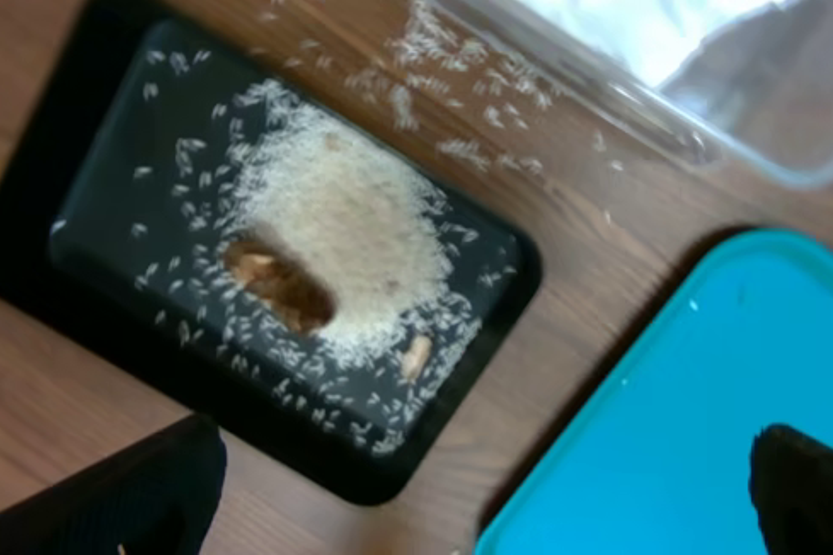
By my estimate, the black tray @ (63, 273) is 12.7 in from the camera.
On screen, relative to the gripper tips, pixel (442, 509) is lower.
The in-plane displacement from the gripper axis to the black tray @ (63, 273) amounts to 9.9 in to the left and 3.2 in down.
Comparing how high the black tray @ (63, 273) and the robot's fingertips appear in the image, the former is higher.
